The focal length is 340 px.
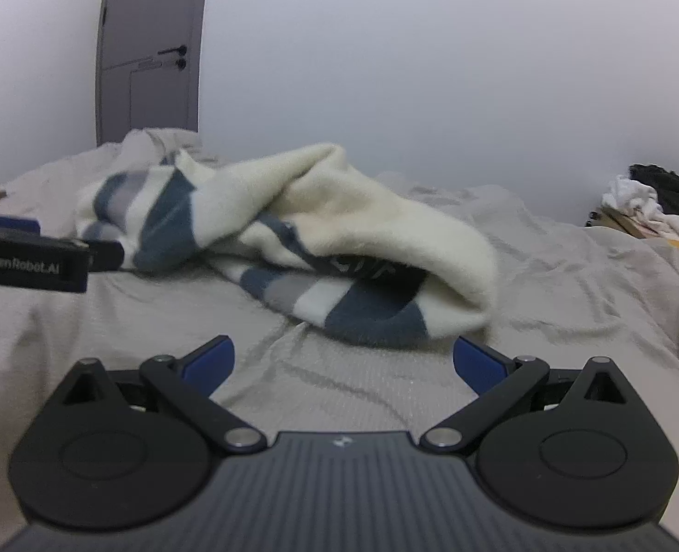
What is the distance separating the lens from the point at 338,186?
395 mm

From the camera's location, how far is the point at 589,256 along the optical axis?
47.5 centimetres

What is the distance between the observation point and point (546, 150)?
3.047 ft

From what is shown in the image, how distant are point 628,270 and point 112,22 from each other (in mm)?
2489

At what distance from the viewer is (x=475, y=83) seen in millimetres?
930

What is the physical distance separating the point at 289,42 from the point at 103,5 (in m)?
1.452

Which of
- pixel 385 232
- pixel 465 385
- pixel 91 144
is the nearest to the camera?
pixel 465 385

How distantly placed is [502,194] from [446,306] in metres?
0.449

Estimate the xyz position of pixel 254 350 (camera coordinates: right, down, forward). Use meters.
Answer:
(-0.073, 0.064, 0.291)

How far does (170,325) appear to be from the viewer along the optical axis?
0.970 ft

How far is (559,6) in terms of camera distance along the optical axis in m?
0.677

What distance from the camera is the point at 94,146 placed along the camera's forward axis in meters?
1.718

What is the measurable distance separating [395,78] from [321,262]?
935mm

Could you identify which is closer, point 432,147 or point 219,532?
point 219,532

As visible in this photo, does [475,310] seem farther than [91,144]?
No

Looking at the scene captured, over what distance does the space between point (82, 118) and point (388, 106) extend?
1851 mm

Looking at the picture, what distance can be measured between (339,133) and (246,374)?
3.607 feet

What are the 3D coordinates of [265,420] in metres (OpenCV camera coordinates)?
(-0.054, 0.105, 0.233)

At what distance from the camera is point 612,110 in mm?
762

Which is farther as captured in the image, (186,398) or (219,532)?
(186,398)

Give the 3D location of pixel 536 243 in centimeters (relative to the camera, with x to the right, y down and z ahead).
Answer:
(31.3, -4.9, 49.2)

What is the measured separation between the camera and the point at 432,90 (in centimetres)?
99.6

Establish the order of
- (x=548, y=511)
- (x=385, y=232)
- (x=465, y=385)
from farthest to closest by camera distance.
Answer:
1. (x=385, y=232)
2. (x=465, y=385)
3. (x=548, y=511)
